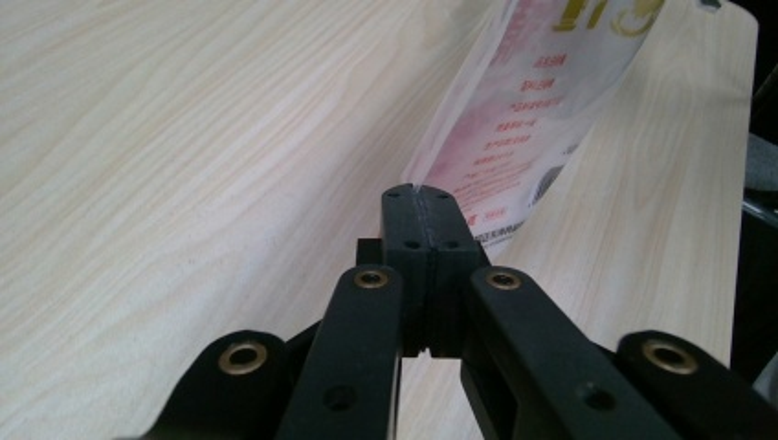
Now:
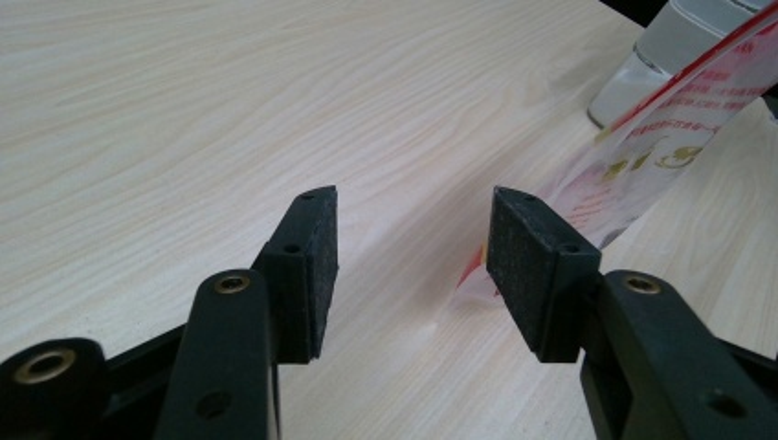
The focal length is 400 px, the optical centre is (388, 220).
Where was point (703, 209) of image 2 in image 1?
[641, 130]
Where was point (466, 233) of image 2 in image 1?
[371, 229]
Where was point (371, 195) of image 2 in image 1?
[241, 209]
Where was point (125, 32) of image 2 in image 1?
out of view
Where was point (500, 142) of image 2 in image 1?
[399, 100]
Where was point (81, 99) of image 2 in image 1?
out of view
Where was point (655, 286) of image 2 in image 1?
on the gripper
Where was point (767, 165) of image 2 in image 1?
[700, 62]
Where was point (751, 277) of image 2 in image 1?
[699, 199]
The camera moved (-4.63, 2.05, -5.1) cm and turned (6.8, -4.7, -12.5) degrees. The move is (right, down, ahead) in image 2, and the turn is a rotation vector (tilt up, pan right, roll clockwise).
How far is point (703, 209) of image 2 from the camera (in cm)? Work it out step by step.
Same point in image 1: (641, 130)
Lens distortion: small
Corrected for the turn = (641, 130) rotated by (-6.8, 4.7, 12.5) degrees = (695, 237)
Parallax in y = 237 − 209 = 28 px
Pixels from centre = 237 − 220 = 17 px
Depth = (focal length × move down − pixels from centre × move ahead) ÷ parallax = (400 × 2.05 − 17 × (-5.1)) ÷ 28 = (820 − (-86.7)) ÷ 28 = 906.7 ÷ 28 = 32.4 cm
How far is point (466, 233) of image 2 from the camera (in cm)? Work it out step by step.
Same point in image 1: (371, 229)
Lens distortion: small
Corrected for the turn = (371, 229) rotated by (-6.8, 4.7, 12.5) degrees = (397, 276)
Parallax in x = 397 − 466 = -69 px
Pixels from centre = 397 − 388 = 9 px
Depth = (focal length × move right − pixels from centre × move ahead) ÷ parallax = (400 × (-4.63) − 9 × (-5.1)) ÷ (-69) = (-1852 − (-45.9)) ÷ (-69) = -1806.1 ÷ (-69) = 26.2 cm
